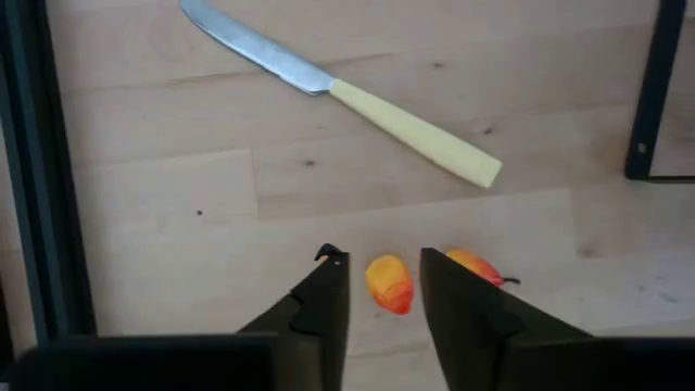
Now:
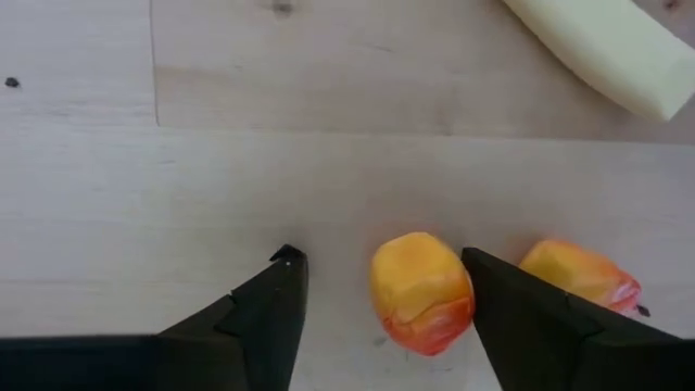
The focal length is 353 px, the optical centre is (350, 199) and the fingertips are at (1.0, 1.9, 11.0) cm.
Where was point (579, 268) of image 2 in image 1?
[461, 259]
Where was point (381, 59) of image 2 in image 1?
[358, 178]
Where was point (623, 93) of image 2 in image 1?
[466, 177]
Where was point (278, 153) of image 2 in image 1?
[317, 225]
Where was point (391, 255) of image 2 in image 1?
[372, 266]
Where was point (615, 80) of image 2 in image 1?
[460, 173]
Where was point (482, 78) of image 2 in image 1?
[405, 179]
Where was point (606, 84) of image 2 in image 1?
[458, 174]
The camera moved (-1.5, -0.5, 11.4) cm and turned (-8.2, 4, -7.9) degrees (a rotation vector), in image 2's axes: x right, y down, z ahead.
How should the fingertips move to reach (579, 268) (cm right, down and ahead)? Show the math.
Same point in image 1: (461, 259)
Lens distortion: small
Without the rotation = (461, 259) rotated by (8.2, -4, 7.9) degrees = (427, 220)
Parallax in x = 427 - 579 = -152 px
Pixels from centre = 427 - 350 = 77 px
Depth = (focal length * move right - pixels from centre * move ahead) / parallax = (353 * (-1.5) - 77 * 11.4) / (-152) = (-529.5 - 877.8) / (-152) = -1407.3 / (-152) = 9.3 cm
Right of the camera = (x - centre x) * depth / focal length = (579 - 350) * 9.3 / 353 = 6.0 cm
Down from the camera = (y - centre y) * depth / focal length = (268 - 199) * 9.3 / 353 = 1.8 cm
Offset = (right, down, depth) - fingertips = (6.0, 1.8, 9.3) - (1.0, 1.9, 11.0) = (5.0, -0.1, -1.7) cm
Between the fingers? no
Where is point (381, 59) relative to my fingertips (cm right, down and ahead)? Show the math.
Same point in image 1: (358, 178)
Lens distortion: small
Without the rotation = (358, 178) rotated by (8.2, -4, 7.9) degrees = (340, 126)
Parallax in y = 126 - 59 = 67 px
Pixels from centre = 126 - 199 = -73 px
Depth = (focal length * move down - pixels from centre * move ahead) / parallax = (353 * (-0.5) - (-73) * 11.4) / 67 = (-176.5 - (-832.2)) / 67 = 655.7 / 67 = 9.8 cm
Right of the camera = (x - centre x) * depth / focal length = (381 - 350) * 9.8 / 353 = 0.9 cm
Down from the camera = (y - centre y) * depth / focal length = (59 - 199) * 9.8 / 353 = -3.9 cm
Offset = (right, down, depth) - fingertips = (0.9, -3.9, 9.8) - (1.0, 1.9, 11.0) = (-0.1, -5.8, -1.2) cm
Between the fingers? no
